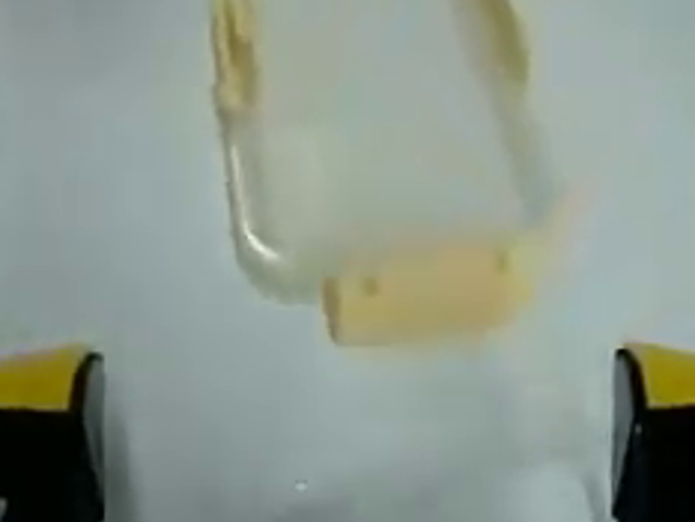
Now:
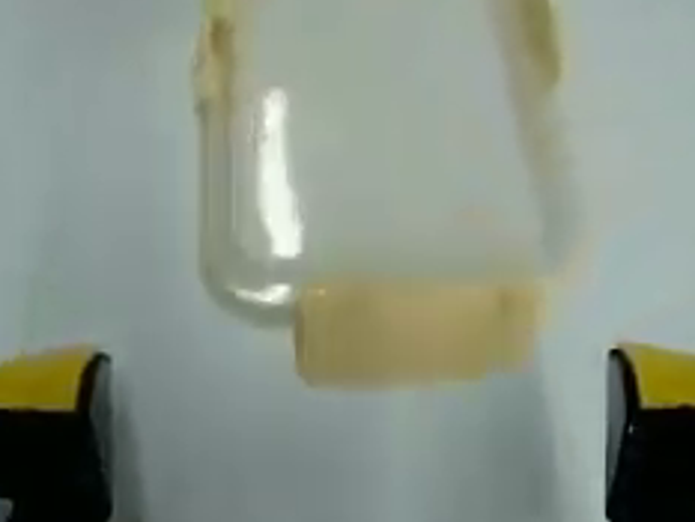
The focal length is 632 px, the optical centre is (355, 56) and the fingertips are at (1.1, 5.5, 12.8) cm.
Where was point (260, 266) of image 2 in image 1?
[291, 247]
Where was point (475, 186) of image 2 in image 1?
[464, 173]
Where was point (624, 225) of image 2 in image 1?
[596, 199]
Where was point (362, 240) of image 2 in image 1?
[374, 221]
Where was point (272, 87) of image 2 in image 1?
[287, 95]
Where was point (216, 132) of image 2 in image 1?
[241, 134]
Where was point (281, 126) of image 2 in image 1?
[298, 127]
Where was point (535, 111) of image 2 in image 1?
[511, 110]
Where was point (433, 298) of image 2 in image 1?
[440, 267]
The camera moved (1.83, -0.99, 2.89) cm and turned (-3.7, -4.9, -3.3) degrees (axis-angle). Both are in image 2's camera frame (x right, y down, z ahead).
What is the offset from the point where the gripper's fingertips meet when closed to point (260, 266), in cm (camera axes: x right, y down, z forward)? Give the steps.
Same point in image 1: (291, 247)
Lens distortion: small
Corrected for the turn = (291, 247) rotated by (3.7, 4.9, 3.3) degrees = (336, 200)
Shift in x = 336 − 260 = 76 px
Pixels from centre = 336 − 355 = -19 px
Depth = (focal length × move right − pixels from centre × move ahead) ÷ shift = (632 × 1.83 − (-19) × 2.89) ÷ 76 = (1156.56 − (-54.91)) ÷ 76 = 1211.47 ÷ 76 = 15.9 cm
Right of the camera ≈ -2.5 cm
Down from the camera ≈ 5.6 cm
Offset = (right, down, depth) − fingertips = (-2.5, 5.6, 15.9) − (1.1, 5.5, 12.8) = (-3.6, 0.1, 3.1) cm
Between the fingers? no
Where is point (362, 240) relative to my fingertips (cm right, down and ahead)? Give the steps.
Same point in image 1: (374, 221)
Lens distortion: small
Corrected for the turn = (374, 221) rotated by (3.7, 4.9, 3.3) degrees = (419, 181)
Shift in y = 181 − 240 = -59 px
Pixels from centre = 181 − 56 = 125 px
Depth = (focal length × move down − pixels from centre × move ahead) ÷ shift = (632 × (-0.99) − 125 × 2.89) ÷ (-59) = (-625.68 − 361.25) ÷ (-59) = -986.93 ÷ (-59) = 16.7 cm
Right of the camera = (x − centre x) × depth ÷ focal length = (362 − 355) × 16.7 ÷ 632 = 0.2 cm
Down from the camera = (y − centre y) × depth ÷ focal length = (240 − 56) × 16.7 ÷ 632 = 4.9 cm
Offset = (right, down, depth) − fingertips = (0.2, 4.9, 16.7) − (1.1, 5.5, 12.8) = (-0.9, -0.6, 3.9) cm
Between the fingers? no
